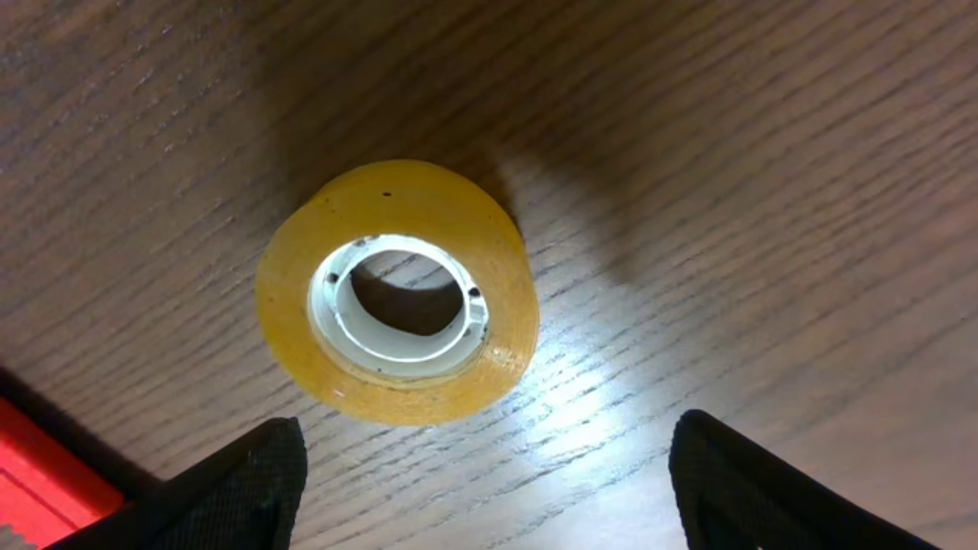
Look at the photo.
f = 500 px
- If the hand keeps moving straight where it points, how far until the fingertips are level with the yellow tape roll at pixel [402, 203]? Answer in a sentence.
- The remaining forward travel before the fingers are even with the yellow tape roll at pixel [402, 203] is 0.5 in.
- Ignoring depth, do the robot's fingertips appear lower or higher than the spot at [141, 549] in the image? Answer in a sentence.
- The robot's fingertips are higher in the image.
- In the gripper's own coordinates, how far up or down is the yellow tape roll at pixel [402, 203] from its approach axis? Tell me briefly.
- Shift 1.8 in up.
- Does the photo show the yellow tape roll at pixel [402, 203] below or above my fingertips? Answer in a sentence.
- In the photo, the yellow tape roll at pixel [402, 203] is above the fingertips.
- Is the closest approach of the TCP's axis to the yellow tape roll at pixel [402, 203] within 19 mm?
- Nope
